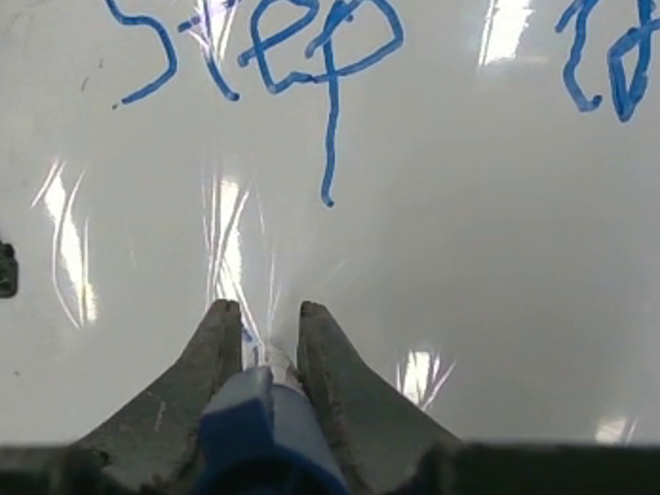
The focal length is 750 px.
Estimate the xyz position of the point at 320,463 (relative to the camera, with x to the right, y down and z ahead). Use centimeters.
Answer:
(-0.1, 1.9, 6.7)

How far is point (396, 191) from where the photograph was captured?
0.197 m

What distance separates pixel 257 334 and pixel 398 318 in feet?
0.133

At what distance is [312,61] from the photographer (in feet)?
0.643

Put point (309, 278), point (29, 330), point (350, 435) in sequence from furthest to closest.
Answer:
1. point (29, 330)
2. point (309, 278)
3. point (350, 435)

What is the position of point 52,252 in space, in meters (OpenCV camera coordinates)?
(-0.085, 0.001, 0.222)

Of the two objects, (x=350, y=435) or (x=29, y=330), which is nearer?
(x=350, y=435)

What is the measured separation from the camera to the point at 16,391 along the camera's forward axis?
234 millimetres

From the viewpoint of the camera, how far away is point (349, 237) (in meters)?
0.202

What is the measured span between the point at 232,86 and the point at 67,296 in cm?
8.3

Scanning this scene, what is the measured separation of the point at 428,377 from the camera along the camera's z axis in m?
0.204

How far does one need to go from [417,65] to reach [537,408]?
3.70 inches

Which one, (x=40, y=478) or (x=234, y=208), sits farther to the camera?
(x=234, y=208)

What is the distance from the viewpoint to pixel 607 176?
186 millimetres

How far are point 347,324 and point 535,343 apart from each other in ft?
0.162

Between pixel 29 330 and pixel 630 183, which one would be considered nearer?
pixel 630 183

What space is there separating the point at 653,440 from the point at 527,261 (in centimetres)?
5.5

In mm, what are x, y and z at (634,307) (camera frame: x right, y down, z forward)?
(75, 15, 189)

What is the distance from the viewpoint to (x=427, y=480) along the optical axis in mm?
40

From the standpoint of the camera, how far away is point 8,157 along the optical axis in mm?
220

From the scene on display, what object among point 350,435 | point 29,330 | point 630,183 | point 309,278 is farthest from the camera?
point 29,330

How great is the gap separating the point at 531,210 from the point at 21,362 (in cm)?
16.1

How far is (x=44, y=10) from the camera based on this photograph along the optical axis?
20.9 cm
